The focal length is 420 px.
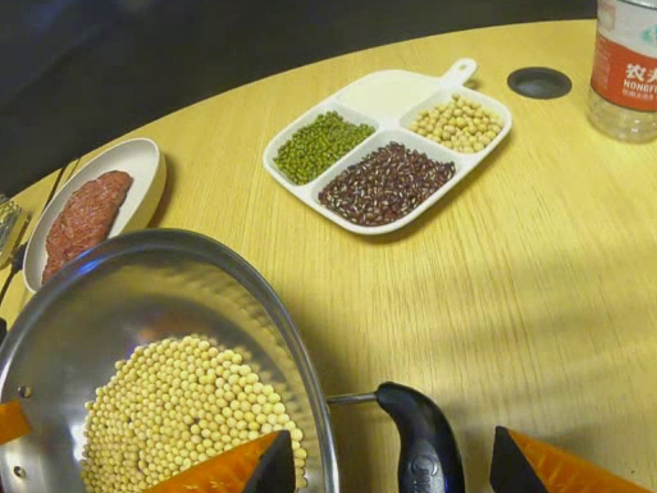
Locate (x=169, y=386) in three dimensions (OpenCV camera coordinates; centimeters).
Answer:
(-10.7, 10.0, 24.0)

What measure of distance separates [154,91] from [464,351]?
0.522 metres

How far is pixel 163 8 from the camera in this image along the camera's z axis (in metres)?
0.388

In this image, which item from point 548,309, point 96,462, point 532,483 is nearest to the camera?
point 532,483

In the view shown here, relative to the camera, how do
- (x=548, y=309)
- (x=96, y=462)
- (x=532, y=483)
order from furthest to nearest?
(x=96, y=462)
(x=548, y=309)
(x=532, y=483)

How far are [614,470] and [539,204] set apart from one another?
17.7 cm

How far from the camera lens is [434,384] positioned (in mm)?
185

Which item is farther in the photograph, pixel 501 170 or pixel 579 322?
pixel 501 170

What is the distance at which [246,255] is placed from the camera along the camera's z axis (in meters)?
0.290

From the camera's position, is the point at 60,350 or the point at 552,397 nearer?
the point at 552,397

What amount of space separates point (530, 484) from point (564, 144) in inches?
9.94

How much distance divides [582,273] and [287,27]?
43.1 cm

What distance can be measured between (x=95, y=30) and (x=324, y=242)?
461 millimetres

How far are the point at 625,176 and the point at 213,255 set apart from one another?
255 mm

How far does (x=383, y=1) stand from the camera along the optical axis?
0.388 m

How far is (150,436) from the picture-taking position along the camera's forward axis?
22.3 cm

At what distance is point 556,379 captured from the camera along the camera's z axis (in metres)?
0.162

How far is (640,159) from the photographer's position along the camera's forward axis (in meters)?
0.216

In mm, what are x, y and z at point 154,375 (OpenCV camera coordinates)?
(-121, 96, 249)

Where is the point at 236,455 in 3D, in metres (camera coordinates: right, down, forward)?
(-0.035, 0.080, 0.123)

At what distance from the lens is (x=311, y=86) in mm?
415

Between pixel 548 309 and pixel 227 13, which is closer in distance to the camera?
pixel 548 309

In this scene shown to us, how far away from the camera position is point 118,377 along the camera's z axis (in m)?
0.257
